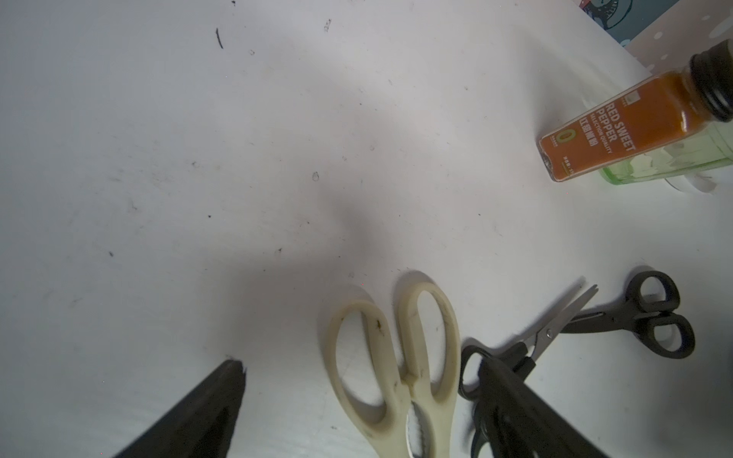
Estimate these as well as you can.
Q1. What's the depth of point (x=494, y=212) in this frame in mm?
A1. Around 204 mm

Q2. Of point (x=473, y=384) and point (x=572, y=246), is the latter farther from the camera?
A2. Yep

Q3. camera to point (x=423, y=159) distance pls
Use mm.
A3. Around 191 mm

Q4. What's the depth to point (x=399, y=84) in mm?
A4. Around 198 mm

Q5. From where the camera stands, is point (x=378, y=138) or point (x=442, y=44) closer?
A5. Point (x=378, y=138)

